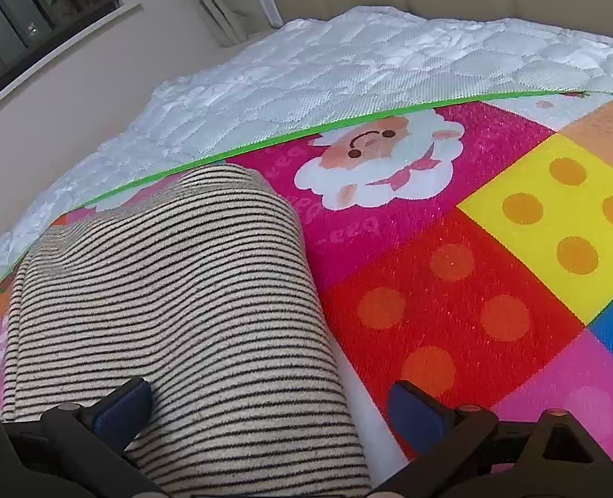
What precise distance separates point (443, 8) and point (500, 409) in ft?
1.854

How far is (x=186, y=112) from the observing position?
52.2cm

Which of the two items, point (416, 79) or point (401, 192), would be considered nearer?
point (401, 192)

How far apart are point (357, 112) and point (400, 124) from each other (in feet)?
0.208

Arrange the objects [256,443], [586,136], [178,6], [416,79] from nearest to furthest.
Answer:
[256,443], [586,136], [416,79], [178,6]

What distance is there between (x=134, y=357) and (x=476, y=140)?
0.762 feet

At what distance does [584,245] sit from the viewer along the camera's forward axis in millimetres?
161

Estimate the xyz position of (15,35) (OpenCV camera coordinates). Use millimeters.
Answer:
(-1077, -877, 1079)

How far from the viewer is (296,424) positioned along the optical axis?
118mm

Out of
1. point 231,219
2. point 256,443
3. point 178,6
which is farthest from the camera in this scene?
point 178,6

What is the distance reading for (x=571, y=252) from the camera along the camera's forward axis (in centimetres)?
16.2

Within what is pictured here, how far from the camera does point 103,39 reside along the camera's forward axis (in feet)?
4.007

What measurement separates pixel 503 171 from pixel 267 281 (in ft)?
0.507

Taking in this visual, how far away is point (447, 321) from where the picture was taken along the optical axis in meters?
0.163

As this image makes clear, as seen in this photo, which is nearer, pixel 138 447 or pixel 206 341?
pixel 138 447

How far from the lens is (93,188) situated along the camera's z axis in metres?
0.461

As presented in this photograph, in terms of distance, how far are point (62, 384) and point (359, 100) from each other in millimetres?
327

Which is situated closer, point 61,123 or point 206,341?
point 206,341

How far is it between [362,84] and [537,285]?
0.941 feet

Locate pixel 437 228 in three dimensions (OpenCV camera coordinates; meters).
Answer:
(0.069, -0.012, 0.202)

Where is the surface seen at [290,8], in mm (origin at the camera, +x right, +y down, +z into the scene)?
(-22, -508, 734)

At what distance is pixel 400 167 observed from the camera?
0.247m

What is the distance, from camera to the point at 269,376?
0.418 ft
